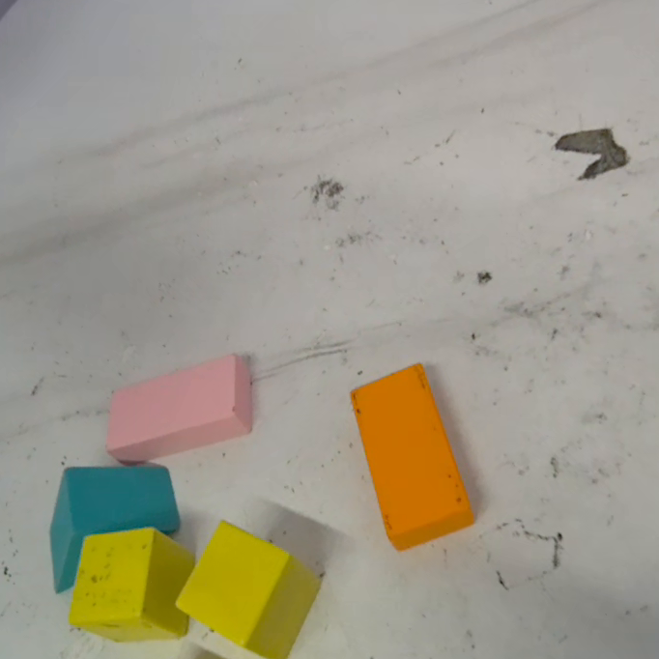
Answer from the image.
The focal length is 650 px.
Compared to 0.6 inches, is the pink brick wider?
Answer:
yes
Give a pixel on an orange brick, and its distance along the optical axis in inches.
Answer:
411,456, 8.8 inches
